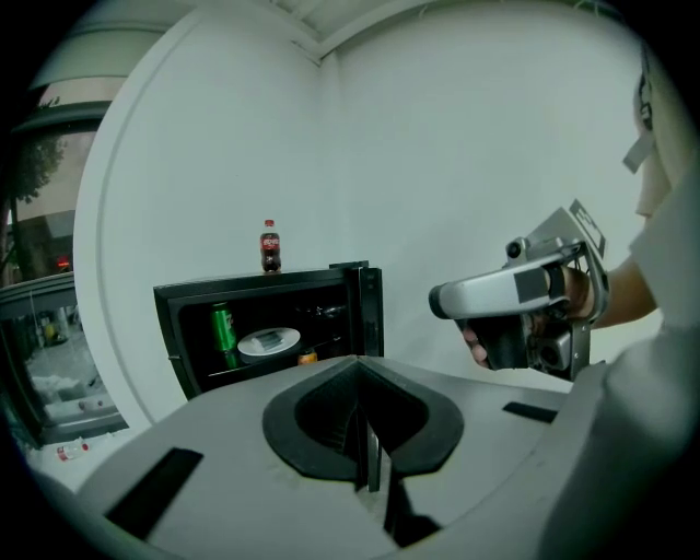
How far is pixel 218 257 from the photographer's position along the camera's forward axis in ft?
1.543

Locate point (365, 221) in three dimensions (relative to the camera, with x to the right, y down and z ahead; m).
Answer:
(0.060, -0.266, 0.741)

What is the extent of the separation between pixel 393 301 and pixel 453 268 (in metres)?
0.280

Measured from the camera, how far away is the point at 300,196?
702 millimetres

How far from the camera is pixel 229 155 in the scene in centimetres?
44.5

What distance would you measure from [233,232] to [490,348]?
70.8 centimetres

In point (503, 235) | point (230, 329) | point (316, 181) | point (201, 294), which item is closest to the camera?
point (201, 294)

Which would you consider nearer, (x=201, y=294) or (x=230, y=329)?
(x=201, y=294)

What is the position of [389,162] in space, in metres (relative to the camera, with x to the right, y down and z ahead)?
(0.161, -0.508, 0.625)

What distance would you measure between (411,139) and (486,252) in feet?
1.773

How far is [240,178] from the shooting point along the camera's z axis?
1.629ft

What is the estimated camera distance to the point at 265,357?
12.01 inches

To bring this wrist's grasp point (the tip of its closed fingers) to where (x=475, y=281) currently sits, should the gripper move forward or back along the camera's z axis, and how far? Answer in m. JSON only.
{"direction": "back", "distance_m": 0.022}

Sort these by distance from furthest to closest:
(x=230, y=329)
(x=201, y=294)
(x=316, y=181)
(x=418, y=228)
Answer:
(x=316, y=181), (x=418, y=228), (x=230, y=329), (x=201, y=294)

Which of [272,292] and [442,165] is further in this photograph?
[442,165]

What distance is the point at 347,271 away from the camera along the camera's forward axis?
356mm

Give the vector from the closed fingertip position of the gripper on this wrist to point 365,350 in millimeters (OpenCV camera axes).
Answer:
(21, 109, 245)

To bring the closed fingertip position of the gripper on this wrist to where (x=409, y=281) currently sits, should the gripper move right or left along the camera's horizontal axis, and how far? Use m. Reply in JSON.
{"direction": "right", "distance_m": 0.221}

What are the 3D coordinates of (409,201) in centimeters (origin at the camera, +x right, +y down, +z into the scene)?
(22.6, -30.8, 60.6)

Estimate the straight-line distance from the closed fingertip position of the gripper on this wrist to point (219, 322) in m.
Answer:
0.365

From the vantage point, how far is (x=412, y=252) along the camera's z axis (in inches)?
24.67

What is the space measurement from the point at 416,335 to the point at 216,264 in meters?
0.809

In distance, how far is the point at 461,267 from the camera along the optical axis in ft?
1.722

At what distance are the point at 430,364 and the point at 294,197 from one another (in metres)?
0.954

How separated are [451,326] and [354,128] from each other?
1049 mm

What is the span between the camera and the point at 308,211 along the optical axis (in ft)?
2.440
